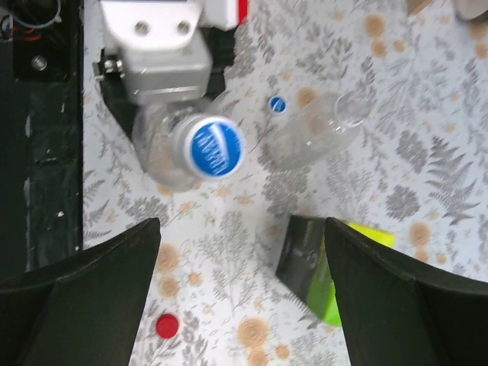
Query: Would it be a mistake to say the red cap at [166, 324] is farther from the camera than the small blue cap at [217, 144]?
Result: No
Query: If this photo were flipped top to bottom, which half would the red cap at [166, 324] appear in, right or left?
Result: Left
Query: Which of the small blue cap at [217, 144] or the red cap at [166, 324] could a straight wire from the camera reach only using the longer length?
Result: The red cap
